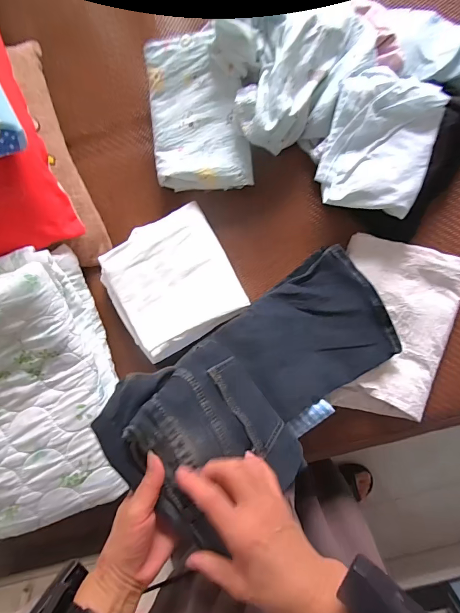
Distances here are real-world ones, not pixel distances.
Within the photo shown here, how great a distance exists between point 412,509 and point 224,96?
1400 mm

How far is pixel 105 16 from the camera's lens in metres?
0.728

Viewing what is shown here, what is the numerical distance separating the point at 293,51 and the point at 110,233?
0.462 m

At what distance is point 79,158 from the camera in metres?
0.720

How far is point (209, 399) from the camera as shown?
0.407 meters

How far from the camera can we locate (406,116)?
1.971ft

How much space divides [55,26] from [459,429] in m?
1.558

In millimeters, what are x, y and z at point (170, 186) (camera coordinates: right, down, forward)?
(-112, -229, 705)

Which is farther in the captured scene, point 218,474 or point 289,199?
point 289,199

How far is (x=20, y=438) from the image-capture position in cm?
59.0

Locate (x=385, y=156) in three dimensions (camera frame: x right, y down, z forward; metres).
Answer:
(0.258, -0.250, 0.617)

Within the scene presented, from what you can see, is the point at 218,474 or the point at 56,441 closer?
the point at 218,474

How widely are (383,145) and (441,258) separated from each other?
0.222 meters

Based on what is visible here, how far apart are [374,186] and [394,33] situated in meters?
0.262

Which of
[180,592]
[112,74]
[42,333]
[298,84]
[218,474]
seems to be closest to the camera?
[218,474]

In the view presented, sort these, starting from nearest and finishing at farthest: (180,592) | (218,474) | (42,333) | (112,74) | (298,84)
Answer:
1. (218,474)
2. (180,592)
3. (42,333)
4. (298,84)
5. (112,74)

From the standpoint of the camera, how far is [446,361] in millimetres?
686

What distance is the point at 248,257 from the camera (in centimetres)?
71.1

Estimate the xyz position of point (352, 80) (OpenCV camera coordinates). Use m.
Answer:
(0.201, -0.370, 0.608)

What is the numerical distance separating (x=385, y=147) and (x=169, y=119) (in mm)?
380

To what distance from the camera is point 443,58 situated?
2.083ft

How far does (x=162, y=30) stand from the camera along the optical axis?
719 millimetres
